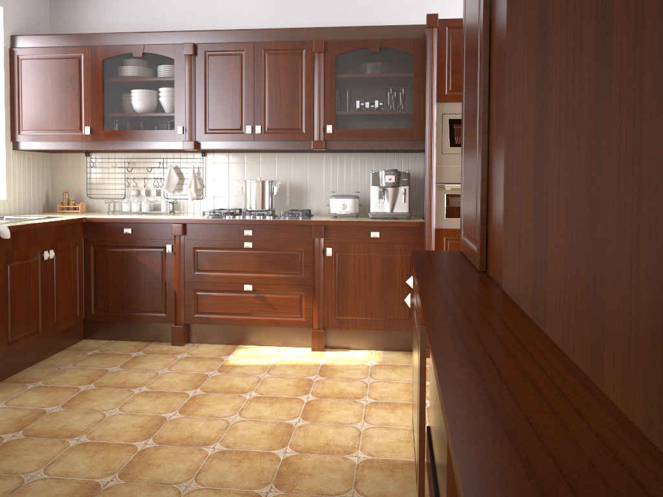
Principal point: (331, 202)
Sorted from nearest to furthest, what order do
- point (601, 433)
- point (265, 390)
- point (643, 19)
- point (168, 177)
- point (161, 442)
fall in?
point (601, 433), point (643, 19), point (161, 442), point (265, 390), point (168, 177)

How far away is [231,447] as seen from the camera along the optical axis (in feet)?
7.40

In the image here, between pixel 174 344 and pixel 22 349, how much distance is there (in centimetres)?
86

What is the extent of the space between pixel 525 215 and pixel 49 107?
349cm

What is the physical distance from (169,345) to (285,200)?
1268mm

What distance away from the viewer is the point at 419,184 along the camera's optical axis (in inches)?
159

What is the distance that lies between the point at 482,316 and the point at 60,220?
3.01 metres

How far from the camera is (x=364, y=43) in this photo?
3.59 metres

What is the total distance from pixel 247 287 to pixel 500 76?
2513 mm

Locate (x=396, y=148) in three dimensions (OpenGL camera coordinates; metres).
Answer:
(0.41, 0.34, -3.61)

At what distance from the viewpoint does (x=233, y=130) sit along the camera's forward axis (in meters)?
3.72

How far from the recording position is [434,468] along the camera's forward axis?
1.83 metres

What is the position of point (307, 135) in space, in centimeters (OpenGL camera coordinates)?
(-16, 43, -366)

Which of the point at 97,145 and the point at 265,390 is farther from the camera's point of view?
the point at 97,145

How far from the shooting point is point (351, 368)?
3216 millimetres

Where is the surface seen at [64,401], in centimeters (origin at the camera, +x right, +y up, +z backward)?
(-127, -94, -272)

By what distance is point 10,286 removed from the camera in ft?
9.94

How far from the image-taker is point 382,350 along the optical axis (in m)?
3.56

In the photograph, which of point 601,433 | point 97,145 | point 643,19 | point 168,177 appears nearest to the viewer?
point 601,433

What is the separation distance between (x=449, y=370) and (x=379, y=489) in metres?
1.40

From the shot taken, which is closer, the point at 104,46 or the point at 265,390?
the point at 265,390

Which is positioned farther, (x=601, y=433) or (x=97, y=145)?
(x=97, y=145)

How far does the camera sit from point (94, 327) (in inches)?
148
